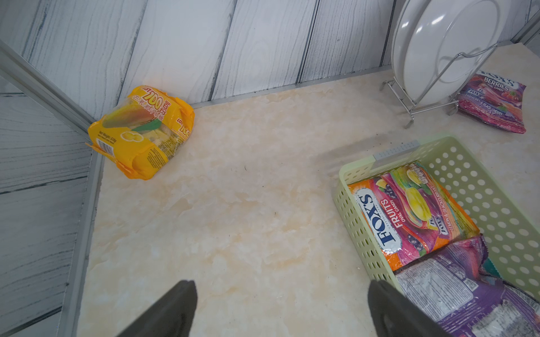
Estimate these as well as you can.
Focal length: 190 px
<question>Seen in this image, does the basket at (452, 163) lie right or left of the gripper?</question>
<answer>Right</answer>
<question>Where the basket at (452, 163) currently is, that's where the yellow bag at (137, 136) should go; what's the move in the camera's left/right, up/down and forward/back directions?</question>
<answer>Right 542mm, then down 48mm, then back 34mm</answer>
